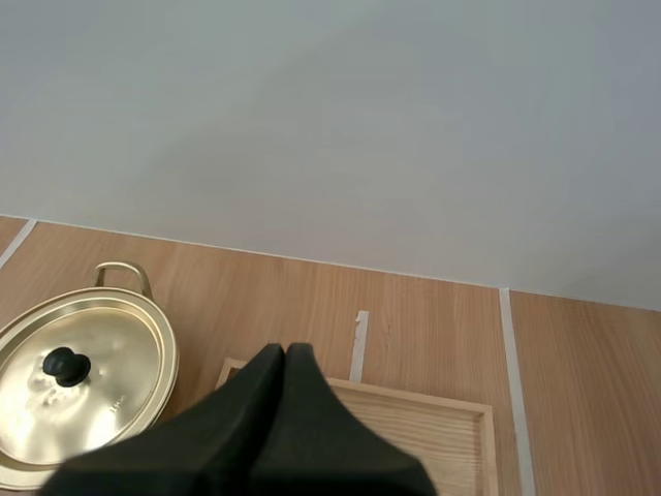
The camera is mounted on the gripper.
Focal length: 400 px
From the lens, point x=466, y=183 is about 0.367 m away.
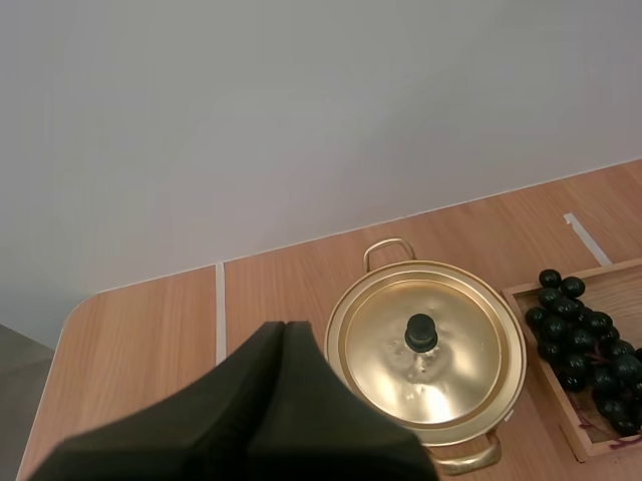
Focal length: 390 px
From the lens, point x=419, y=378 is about 0.322 m away.
